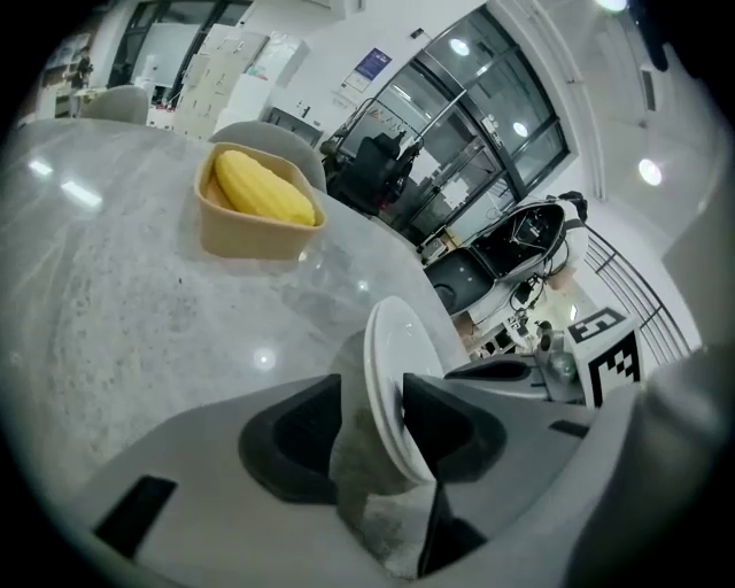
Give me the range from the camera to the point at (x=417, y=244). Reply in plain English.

Depth: 3.79 m.

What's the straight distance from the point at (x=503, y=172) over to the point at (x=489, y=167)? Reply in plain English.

Around 0.38 m, point to point.

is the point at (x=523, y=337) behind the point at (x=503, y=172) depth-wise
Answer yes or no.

No

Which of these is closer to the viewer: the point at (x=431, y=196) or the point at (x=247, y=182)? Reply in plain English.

The point at (x=247, y=182) is closer to the camera.

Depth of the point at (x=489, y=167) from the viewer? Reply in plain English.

Close to 2.58 m.

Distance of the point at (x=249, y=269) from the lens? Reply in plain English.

Somewhere near 0.13 m.

